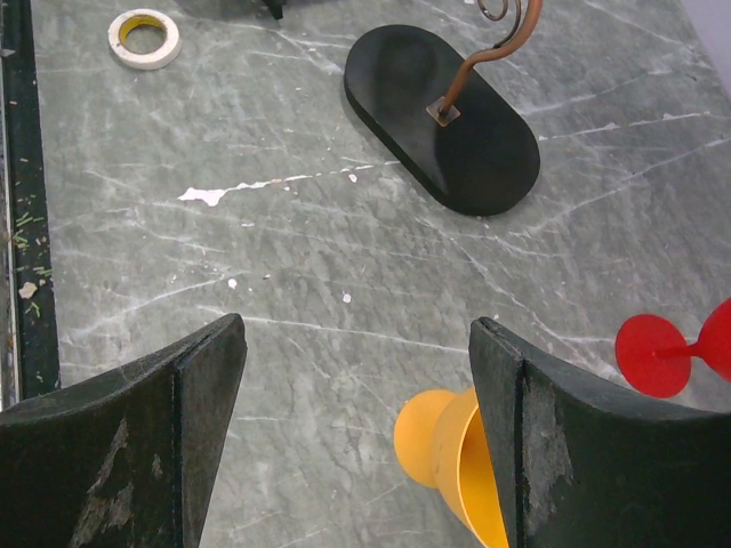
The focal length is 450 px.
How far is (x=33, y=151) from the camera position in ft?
1.274

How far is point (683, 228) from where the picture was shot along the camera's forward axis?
0.446m

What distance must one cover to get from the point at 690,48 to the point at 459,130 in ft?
1.086

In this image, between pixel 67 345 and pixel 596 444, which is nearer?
pixel 596 444

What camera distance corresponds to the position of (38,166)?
1.267 ft

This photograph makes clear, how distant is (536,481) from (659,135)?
50.6 centimetres

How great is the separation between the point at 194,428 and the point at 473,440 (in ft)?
0.781

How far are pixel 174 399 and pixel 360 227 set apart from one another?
0.312 metres

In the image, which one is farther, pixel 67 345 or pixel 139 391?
pixel 67 345

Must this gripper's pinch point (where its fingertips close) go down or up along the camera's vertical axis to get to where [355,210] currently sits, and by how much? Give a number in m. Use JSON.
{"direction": "up", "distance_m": 0.070}

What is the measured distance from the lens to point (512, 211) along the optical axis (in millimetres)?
423

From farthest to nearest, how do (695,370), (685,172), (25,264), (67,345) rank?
(685,172) → (695,370) → (25,264) → (67,345)

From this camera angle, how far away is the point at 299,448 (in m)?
0.340

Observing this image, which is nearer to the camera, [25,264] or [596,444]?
[596,444]

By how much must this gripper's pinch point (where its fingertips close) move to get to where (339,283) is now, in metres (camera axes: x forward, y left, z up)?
(0.231, 0.026, 0.006)

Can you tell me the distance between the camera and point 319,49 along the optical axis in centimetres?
44.3

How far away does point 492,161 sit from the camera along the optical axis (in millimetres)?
415

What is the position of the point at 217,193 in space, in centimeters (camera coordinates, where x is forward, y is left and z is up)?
(38.7, 13.5, 6.7)

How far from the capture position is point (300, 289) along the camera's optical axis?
374 mm

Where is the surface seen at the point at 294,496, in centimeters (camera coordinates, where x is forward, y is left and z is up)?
(33.1, 5.9, -16.7)

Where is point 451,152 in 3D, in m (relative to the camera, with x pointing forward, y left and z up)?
(0.412, -0.071, 0.109)

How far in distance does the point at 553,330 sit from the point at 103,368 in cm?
36.9

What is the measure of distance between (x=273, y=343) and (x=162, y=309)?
0.299 feet

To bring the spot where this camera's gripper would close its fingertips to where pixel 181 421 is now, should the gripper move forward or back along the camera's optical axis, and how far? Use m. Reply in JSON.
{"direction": "back", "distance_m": 0.053}

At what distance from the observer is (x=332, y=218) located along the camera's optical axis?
0.396 metres

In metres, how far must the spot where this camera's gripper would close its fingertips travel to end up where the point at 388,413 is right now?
0.229

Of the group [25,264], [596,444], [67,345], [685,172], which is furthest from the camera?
[685,172]
